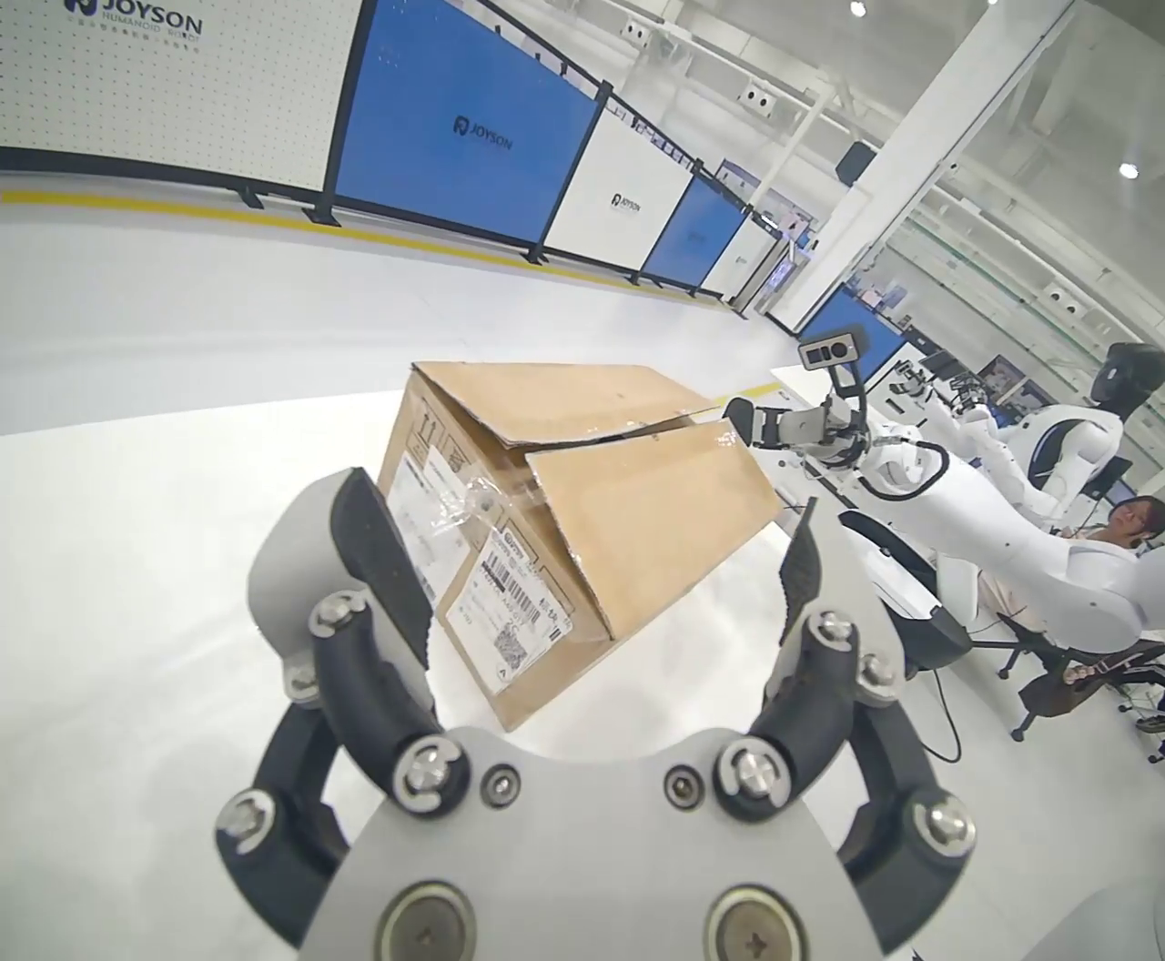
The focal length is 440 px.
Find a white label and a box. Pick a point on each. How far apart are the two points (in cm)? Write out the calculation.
White label: at (507, 619), depth: about 29.3 cm
Box: at (556, 501), depth: about 25.1 cm
Gap across the image: about 9.0 cm
Depth gap = 29.3 - 25.1 = 4.2 cm
Straight-line distance = sqrt(gap across the image^2 + depth gap^2) = sqrt(9.0^2 + 4.2^2) = 9.9 cm
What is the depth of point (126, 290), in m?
1.222
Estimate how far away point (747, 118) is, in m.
5.159
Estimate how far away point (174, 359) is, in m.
1.153
